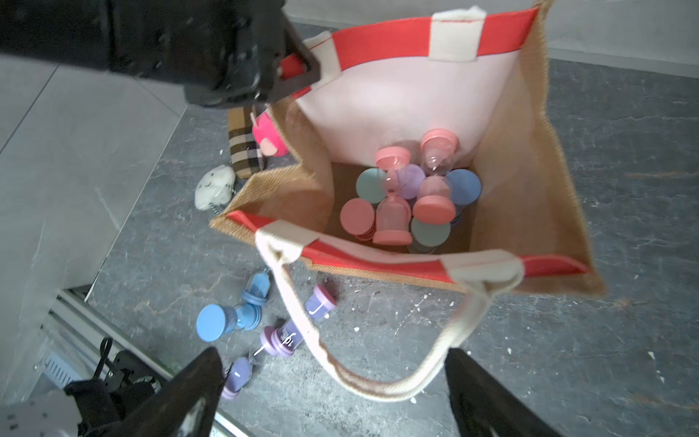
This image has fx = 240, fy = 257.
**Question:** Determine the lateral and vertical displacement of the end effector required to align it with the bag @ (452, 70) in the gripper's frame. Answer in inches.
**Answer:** Shift 4.0 in right and 4.0 in up.

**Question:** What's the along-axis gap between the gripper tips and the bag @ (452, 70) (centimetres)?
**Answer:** Approximately 19.0 cm.

